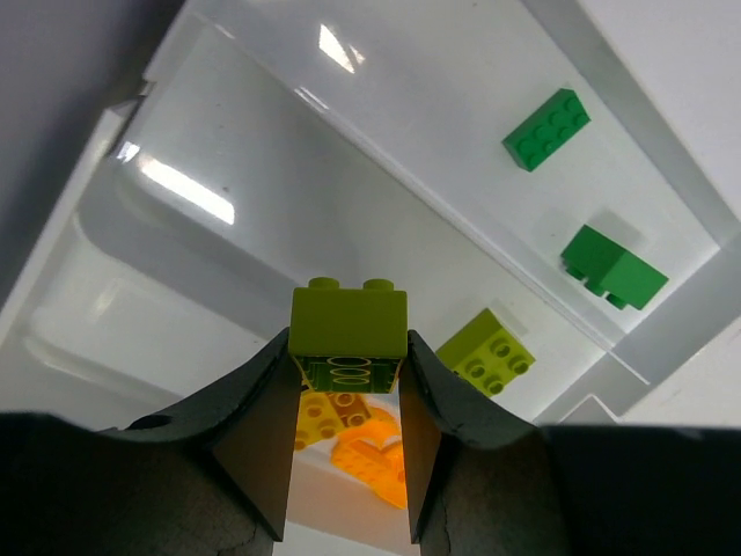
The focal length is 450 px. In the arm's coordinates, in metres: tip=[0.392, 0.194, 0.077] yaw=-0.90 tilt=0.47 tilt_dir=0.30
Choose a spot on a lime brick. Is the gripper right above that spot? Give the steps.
Lime brick: at (485, 351)
Where the gripper would land: (350, 334)
Offset right in the image ≈ 0.073 m
Offset up in the image ≈ -0.045 m
Image right, in the arm's axes = (cos(yaw), sin(yaw)) = (cos(-0.90), sin(-0.90)) = (0.622, -0.783)
Image up, in the arm's axes = (-sin(yaw), cos(yaw)) = (0.783, 0.622)
Move = offset right × image right + offset up × image up = 0.073 × (0.622, -0.783) + (-0.045) × (0.783, 0.622) = (0.010, -0.085) m
Target = tip + move = (0.392, 0.194) + (0.010, -0.085) = (0.402, 0.109) m
Distance to move = √(0.010² + (-0.085)²) = 0.086 m
Lined up (within 0.02 m)? 0.086 ≥ 0.02, so no
